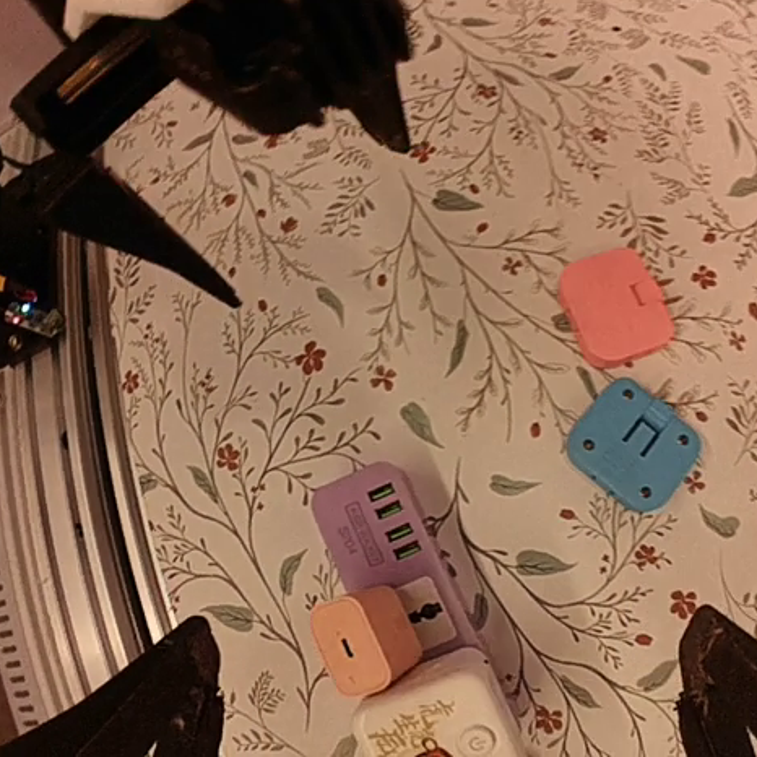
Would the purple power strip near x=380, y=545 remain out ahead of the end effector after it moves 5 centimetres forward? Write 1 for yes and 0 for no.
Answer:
1
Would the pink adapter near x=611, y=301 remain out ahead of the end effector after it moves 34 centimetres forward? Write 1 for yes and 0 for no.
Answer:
0
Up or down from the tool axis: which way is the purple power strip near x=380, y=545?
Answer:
down
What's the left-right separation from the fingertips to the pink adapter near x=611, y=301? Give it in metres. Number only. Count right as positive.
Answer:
0.096
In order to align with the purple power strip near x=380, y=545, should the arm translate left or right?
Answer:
left
